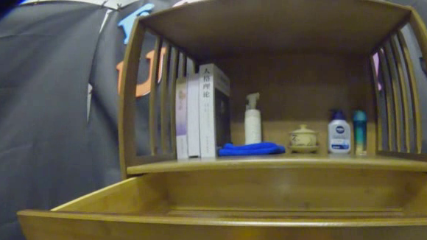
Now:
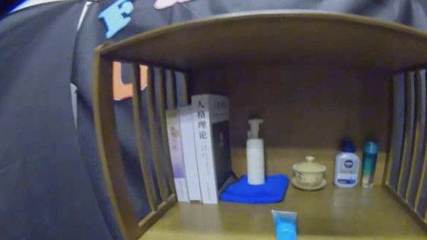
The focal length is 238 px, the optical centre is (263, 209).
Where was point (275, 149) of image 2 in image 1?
[271, 122]
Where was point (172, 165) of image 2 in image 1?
[176, 124]
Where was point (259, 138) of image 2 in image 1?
[256, 109]
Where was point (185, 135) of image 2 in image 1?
[191, 97]
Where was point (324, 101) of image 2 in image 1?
[313, 79]
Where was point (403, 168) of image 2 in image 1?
[390, 126]
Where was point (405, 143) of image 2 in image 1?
[387, 104]
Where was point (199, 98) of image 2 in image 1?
[205, 66]
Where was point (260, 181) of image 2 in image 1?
[256, 142]
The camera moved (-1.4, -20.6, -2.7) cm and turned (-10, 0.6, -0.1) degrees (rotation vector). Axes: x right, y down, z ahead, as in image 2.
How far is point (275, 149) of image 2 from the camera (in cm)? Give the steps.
Same point in image 1: (271, 122)
Lens distortion: too large to triangulate
Estimated depth: about 58.7 cm
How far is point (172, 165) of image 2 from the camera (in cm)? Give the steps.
Same point in image 1: (176, 124)
Lens distortion: too large to triangulate
Estimated depth: about 48.1 cm
